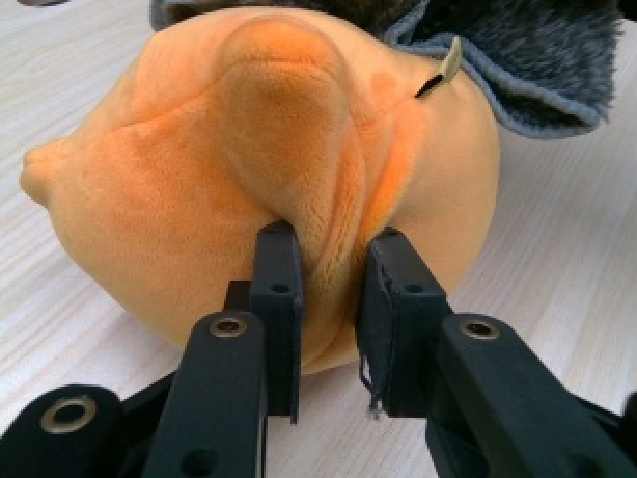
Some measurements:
I want to know how far the orange plush toy near (191, 196) is from the spot at (627, 65). (in cm) Roughly is fine. 34 cm.
From the camera's point of view, which is nearer: the spot at (353, 400) or the orange plush toy near (191, 196)? The orange plush toy near (191, 196).
How far does the camera sit from the spot at (552, 287)? (in cm) Roughly is fine. 20 cm.
What's the camera depth reading for the spot at (627, 65)? (in cm) Roughly is fine. 32 cm.
am i right that the spot at (17, 381) is further from camera than the spot at (44, 131)
(yes/no) No.
Tell me the distance between the camera and the spot at (189, 260). (in cm) Roughly is fine. 10 cm.
Need depth of the spot at (158, 391) from the camera. (in cm) Roughly is fine. 7 cm.
